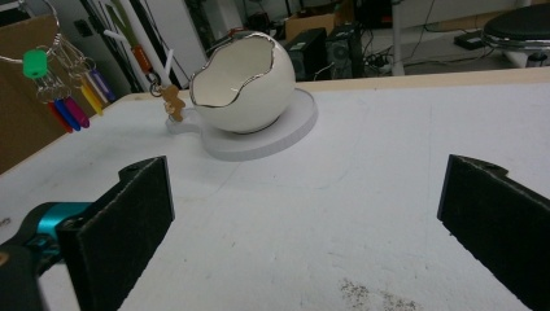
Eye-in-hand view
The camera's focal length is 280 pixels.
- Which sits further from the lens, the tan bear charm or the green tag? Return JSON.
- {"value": "tan bear charm"}
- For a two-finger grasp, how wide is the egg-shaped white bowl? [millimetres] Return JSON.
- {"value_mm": 123}
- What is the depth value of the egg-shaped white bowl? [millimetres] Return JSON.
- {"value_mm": 402}
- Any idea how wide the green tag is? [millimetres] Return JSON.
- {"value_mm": 24}
